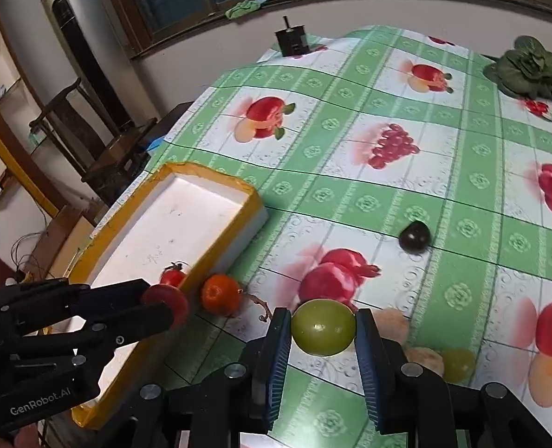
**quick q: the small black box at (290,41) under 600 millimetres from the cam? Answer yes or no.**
Yes.

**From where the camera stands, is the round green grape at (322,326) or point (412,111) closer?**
The round green grape at (322,326).

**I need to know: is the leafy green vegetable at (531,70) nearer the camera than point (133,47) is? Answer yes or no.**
Yes.

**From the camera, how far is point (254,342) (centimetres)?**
9.6 centimetres.

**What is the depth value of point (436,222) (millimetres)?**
229 millimetres.

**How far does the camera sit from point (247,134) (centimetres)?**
38.9 centimetres.

